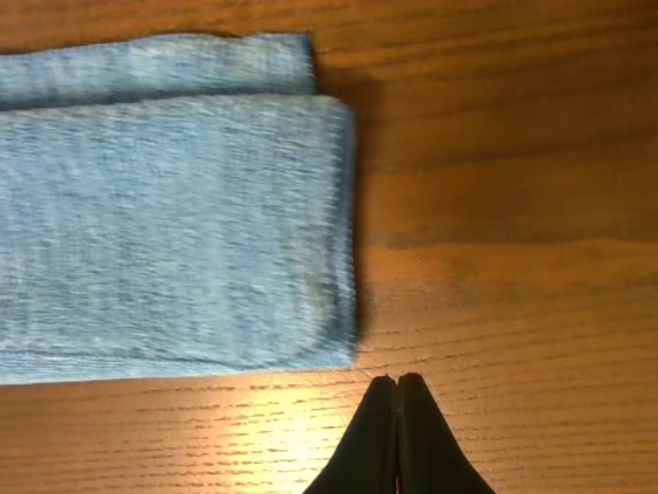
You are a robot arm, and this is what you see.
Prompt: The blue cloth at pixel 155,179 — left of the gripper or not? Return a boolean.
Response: true

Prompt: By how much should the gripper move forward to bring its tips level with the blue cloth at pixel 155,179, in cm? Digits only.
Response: 7.6

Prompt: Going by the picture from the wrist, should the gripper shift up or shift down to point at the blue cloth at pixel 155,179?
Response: up

